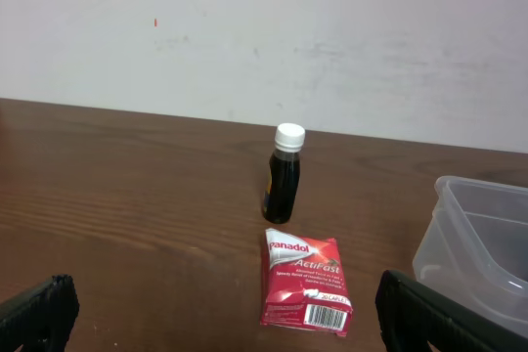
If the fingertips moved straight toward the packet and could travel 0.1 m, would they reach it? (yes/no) no
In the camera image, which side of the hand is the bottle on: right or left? right
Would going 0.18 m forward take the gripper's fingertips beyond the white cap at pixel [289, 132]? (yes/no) no
